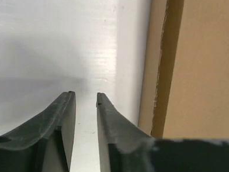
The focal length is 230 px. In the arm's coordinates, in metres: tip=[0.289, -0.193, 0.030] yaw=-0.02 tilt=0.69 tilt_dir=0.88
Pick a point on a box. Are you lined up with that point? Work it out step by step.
Box: at (212, 45)
Going straight down, the gripper lands at: (72, 82)
Offset right in the picture ≈ 0.102 m
Offset up in the picture ≈ 0.025 m
Picture right, in the arm's axes = (cos(yaw), sin(yaw)) = (cos(-0.02), sin(-0.02)) = (1.000, -0.020)
Picture up, in the arm's axes = (-sin(yaw), cos(yaw)) = (0.020, 1.000)
Move = offset right × picture right + offset up × picture up = 0.102 × (1.000, -0.020) + 0.025 × (0.020, 1.000) = (0.102, 0.023) m
Goal = tip + move = (0.289, -0.193) + (0.102, 0.023) = (0.391, -0.170) m
Length of the move = √(0.102² + 0.023²) = 0.105 m
Lined up (within 0.02 m)? 0.105 ≥ 0.02, so no
